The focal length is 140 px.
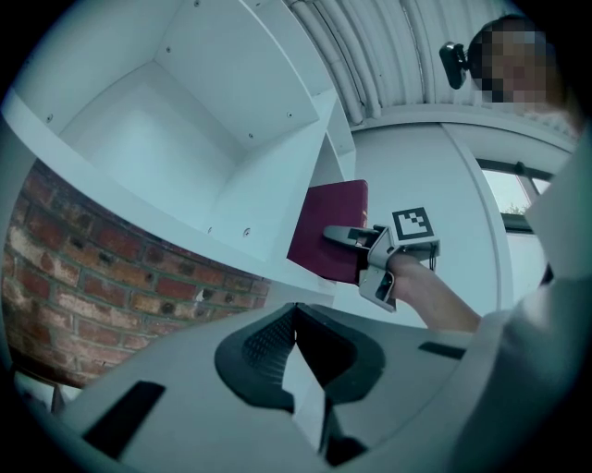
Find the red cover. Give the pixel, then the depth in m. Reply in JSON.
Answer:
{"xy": [324, 222], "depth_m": 0.295}

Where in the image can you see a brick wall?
[83,276]

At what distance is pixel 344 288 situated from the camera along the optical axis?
65.1cm

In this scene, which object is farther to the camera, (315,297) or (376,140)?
(376,140)

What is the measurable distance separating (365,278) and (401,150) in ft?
3.828

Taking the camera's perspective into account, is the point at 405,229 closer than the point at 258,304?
Yes

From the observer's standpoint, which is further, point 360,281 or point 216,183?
point 216,183

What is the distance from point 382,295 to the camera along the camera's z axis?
0.175 meters

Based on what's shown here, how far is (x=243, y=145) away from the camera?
0.352 metres

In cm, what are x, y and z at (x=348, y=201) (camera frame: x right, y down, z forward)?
(11.3, -7.3, 28.4)

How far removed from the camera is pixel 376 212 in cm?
72.9

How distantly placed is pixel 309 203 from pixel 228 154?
0.258 meters

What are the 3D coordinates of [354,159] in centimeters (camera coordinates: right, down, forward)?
(26.7, -34.7, 55.6)

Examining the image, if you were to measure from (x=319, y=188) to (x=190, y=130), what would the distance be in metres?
0.347

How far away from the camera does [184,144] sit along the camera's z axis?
0.229 m

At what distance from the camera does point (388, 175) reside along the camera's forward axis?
2.561 feet

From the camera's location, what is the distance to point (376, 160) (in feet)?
2.886

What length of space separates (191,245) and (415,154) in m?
1.275

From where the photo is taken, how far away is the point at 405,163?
747 mm
